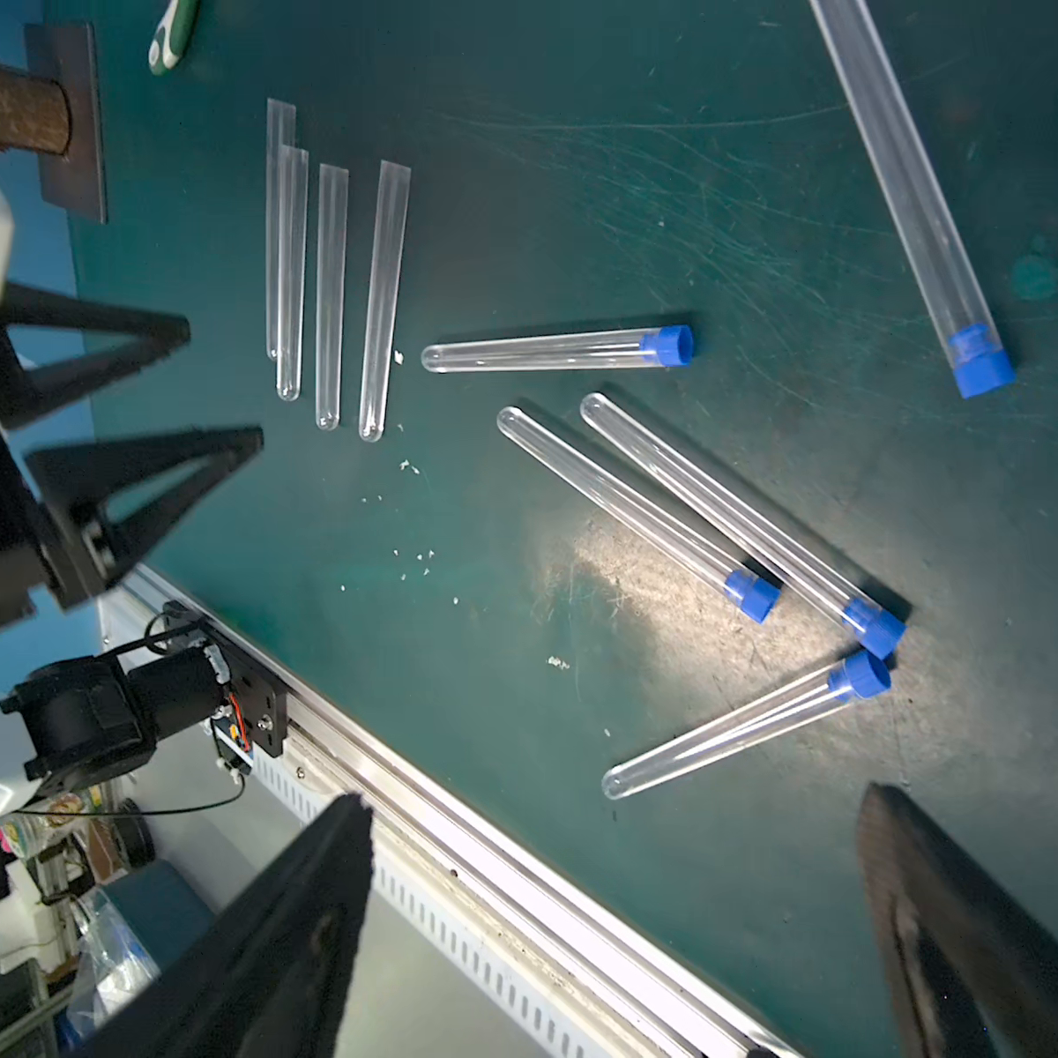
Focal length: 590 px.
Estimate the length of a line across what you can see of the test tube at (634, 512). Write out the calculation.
Physical size ≈ 16.2 cm
Endpoints: (498, 416), (771, 608)
Apparent size = sqrt((771 - 498)^2 + (608 - 416)^2) = 334 px
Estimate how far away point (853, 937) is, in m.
0.26
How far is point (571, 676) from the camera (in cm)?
32.1
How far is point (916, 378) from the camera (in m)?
0.21
